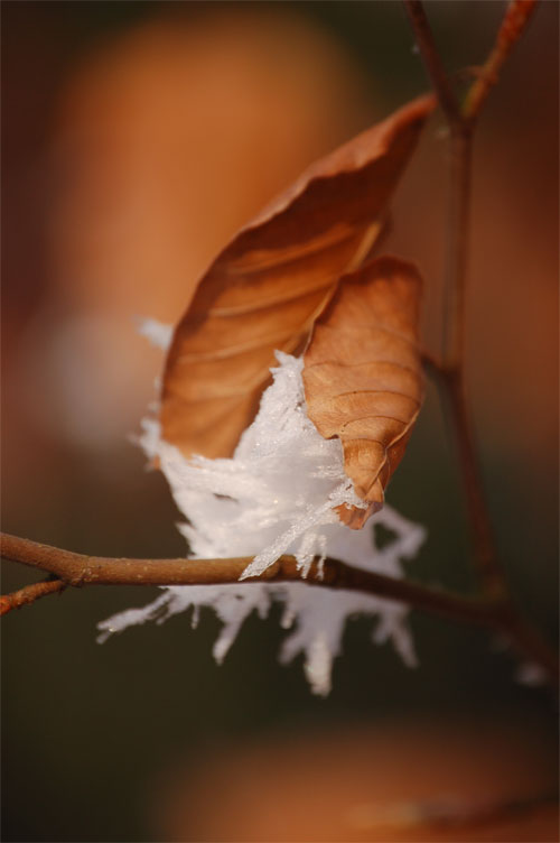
Edge to edge, the white ice crystal at (278, 524) spans 1.7 inches.
The Euclidean distance from the dry brown leaf at (279, 285) to the white ice crystal at (278, 524) measures 1.4 inches.
